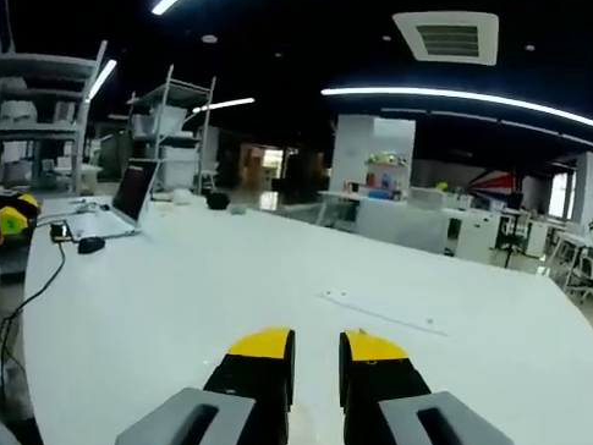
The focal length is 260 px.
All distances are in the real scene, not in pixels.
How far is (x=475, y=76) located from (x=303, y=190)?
418.9 centimetres

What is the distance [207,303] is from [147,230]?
1.825 feet

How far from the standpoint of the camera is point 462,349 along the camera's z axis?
0.342 meters

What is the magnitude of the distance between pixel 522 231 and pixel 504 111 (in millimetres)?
2451

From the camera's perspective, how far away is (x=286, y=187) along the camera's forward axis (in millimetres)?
5798

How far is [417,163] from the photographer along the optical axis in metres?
4.828

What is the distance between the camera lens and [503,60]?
5.608 feet

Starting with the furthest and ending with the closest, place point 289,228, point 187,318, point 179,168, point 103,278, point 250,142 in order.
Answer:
point 250,142, point 179,168, point 289,228, point 103,278, point 187,318

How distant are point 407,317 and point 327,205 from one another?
3558 millimetres

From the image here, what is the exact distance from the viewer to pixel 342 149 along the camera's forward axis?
5.636 meters

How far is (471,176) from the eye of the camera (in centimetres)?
433.2

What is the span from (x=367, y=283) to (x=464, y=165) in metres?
5.103

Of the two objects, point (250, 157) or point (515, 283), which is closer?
point (515, 283)

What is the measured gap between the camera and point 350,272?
69.6 cm

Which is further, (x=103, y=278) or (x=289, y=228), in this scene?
(x=289, y=228)

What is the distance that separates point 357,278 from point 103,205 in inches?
47.79

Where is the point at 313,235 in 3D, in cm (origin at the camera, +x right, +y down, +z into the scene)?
(7.1, 5.4, 107.2)

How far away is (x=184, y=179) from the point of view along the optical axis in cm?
262.9

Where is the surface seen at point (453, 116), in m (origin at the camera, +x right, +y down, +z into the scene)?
(3.244, -2.197, 4.341)

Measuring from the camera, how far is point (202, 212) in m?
1.290

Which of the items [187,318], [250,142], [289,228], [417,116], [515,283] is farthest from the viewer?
[250,142]

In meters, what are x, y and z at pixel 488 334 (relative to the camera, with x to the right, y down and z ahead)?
(0.372, 0.230, 0.370)

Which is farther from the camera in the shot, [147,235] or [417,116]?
[417,116]
